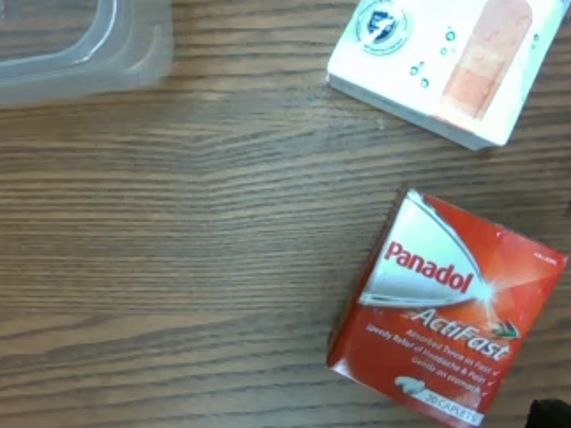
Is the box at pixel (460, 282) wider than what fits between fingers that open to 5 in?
no

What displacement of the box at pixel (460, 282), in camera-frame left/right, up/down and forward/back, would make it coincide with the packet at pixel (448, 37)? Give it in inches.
left: 0.4 in / up: 3.8 in / back: 0.6 in

